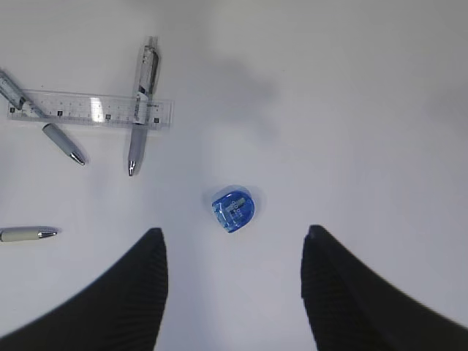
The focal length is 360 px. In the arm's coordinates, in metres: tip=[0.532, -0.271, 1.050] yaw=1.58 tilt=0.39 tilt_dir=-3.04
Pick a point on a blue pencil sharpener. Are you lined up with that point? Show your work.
Blue pencil sharpener: at (235, 208)
Spot straight below the gripper: (236, 176)
Offset right in the image ~ -0.001 m
Offset up in the image ~ -0.032 m
Image right, in the arm's axes = (cos(yaw), sin(yaw)) = (cos(1.58), sin(1.58)) = (-0.009, 1.000)
Image up, in the arm's axes = (-sin(yaw), cos(yaw)) = (-1.000, -0.009)
Move = offset right * image right + offset up * image up = -0.001 * (-0.009, 1.000) + (-0.032) * (-1.000, -0.009) = (0.032, -0.001) m
Goal = tip + move = (0.532, -0.271) + (0.032, -0.001) = (0.564, -0.272) m
Distance to move = sqrt(0.032**2 + (-0.001)**2) = 0.032 m
Lined up (within 0.02 m)? 0.032 >= 0.02, so no
